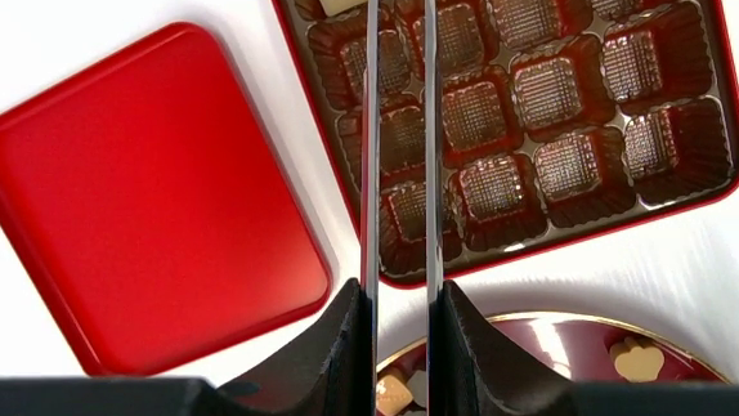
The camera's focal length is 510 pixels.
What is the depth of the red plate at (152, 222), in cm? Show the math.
Real size ~ 19.1 cm
Edge pixels: (81, 73), (215, 350)
Apparent size = sqrt((215 - 81)**2 + (350 - 73)**2) = 308 px
Distance from the camera = focal length * real size / apparent size = 510 * 19.1 / 308 = 31.6 cm
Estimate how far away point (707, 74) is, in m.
0.224
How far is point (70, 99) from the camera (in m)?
0.306
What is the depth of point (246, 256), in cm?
31.8
